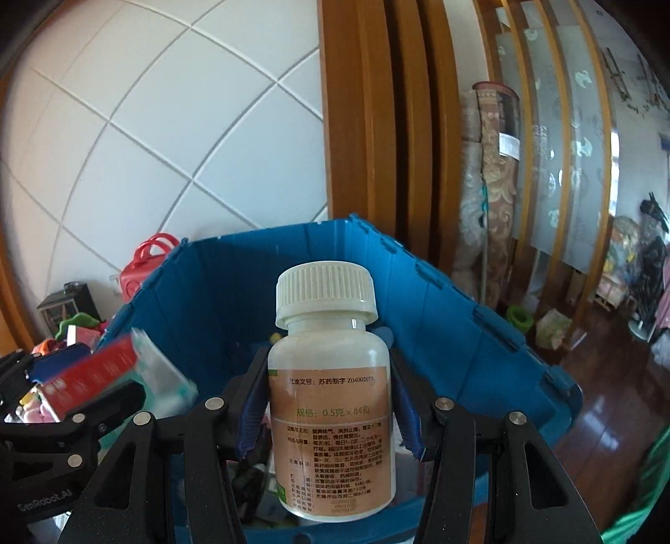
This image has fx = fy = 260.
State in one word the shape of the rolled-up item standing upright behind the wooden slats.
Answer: Cylindrical
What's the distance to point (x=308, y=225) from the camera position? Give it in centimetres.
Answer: around 56.7 cm
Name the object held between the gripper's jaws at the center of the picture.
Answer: White plastic pill bottle
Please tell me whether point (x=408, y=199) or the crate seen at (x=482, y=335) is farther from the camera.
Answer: point (x=408, y=199)
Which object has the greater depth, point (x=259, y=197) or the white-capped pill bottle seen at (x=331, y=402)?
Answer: point (x=259, y=197)
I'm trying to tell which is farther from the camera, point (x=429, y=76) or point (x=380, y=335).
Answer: point (x=429, y=76)
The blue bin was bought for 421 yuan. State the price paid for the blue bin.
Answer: The blue bin cost 421 yuan.
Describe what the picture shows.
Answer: A black gripper holds a white pill bottle with a tan label over a blue plastic bin in a room with white tiled walls and wooden slats.
